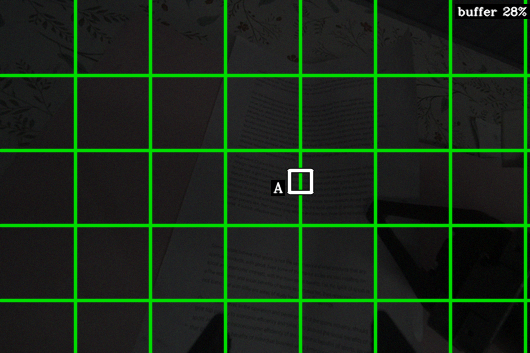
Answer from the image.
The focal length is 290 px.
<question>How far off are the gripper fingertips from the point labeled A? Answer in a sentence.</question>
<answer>The point labeled A is located 20.4 centimeters from the end effector's fingertips.</answer>
